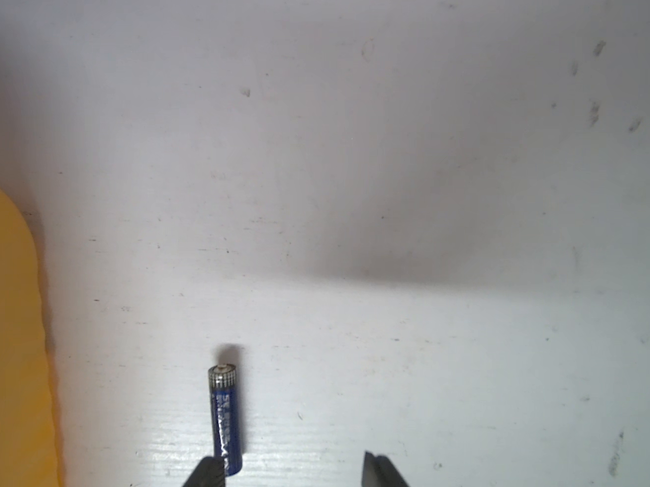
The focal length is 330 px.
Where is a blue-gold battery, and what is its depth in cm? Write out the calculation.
Position in the image: (222, 376)
Opposite edges: (222, 364), (228, 475)
Span in the image = √((228 - 222)² + (475 - 364)²) = 111 px
Physical span ≈ 4.9 cm
Depth = focal length · physical span / span in the image = 330 · 4.9 / 111 = 14.6 cm
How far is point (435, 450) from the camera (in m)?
0.161
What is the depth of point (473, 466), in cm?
16.1
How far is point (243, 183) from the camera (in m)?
0.151
